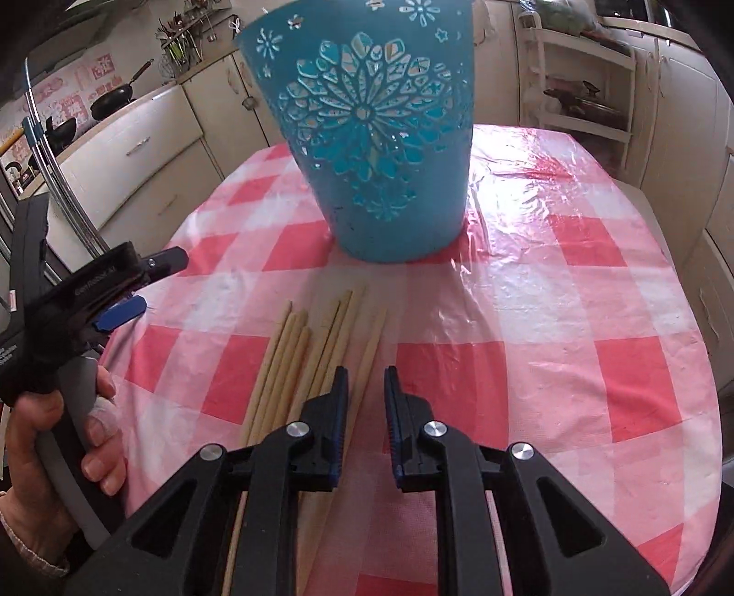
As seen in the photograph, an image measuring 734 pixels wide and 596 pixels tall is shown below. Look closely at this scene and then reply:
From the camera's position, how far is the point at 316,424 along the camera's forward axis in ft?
0.278

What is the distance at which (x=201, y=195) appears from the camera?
1202mm

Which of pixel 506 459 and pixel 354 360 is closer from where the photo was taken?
pixel 506 459

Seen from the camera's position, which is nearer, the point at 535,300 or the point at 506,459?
the point at 506,459

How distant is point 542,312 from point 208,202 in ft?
1.275

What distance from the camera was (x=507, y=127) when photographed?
0.962 feet

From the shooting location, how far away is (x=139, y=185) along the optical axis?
80.9 cm

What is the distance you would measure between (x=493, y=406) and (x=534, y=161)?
260 millimetres

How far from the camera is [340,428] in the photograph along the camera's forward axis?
0.085 metres

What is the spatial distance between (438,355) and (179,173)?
1.445 meters

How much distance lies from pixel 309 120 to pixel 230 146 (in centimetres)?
142.1

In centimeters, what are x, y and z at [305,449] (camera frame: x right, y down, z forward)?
(-1.8, 4.2, 7.5)

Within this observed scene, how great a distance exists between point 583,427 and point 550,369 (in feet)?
0.114

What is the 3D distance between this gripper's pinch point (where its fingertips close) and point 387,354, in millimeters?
19

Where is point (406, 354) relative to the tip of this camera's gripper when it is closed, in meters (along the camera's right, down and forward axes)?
(0.019, -0.013, 0.010)

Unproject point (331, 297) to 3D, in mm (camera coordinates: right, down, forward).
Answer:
(-22, -6, 174)

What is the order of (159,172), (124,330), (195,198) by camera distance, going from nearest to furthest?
(124,330)
(159,172)
(195,198)

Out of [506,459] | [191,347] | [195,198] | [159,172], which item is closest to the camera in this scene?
[506,459]

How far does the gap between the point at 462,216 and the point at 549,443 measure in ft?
0.481

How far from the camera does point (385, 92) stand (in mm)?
91

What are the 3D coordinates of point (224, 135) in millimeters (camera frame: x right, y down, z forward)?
(-711, -855, 1081)

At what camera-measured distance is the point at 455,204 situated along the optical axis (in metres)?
0.158

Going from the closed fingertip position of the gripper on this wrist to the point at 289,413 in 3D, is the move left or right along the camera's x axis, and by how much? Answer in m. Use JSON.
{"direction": "left", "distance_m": 0.040}

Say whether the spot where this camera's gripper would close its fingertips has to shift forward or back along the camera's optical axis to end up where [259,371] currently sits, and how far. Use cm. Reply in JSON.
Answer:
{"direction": "forward", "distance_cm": 1.9}

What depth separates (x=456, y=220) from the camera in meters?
0.169

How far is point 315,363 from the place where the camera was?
14.5 centimetres

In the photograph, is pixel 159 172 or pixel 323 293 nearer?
pixel 323 293
